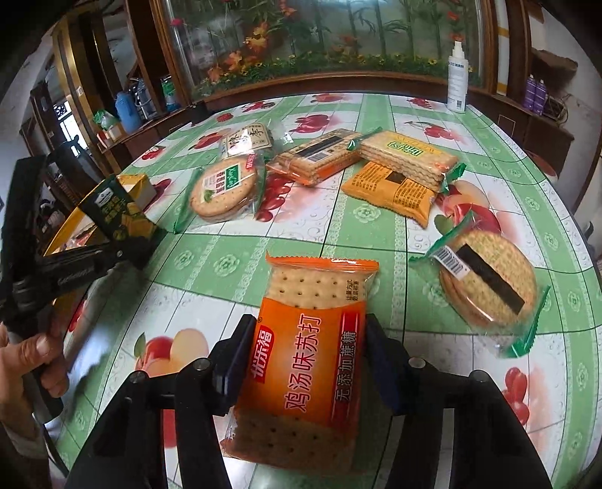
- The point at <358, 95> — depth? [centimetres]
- The depth is 42.8 centimetres.
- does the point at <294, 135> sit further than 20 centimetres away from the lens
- Yes.
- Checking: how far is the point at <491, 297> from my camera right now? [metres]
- I'd estimate 0.101 metres.
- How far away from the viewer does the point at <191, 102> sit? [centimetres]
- 110.0 centimetres from the camera.
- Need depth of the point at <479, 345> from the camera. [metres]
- It's 0.101 metres away.
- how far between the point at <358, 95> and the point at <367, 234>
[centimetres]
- It's about 45.0 centimetres.
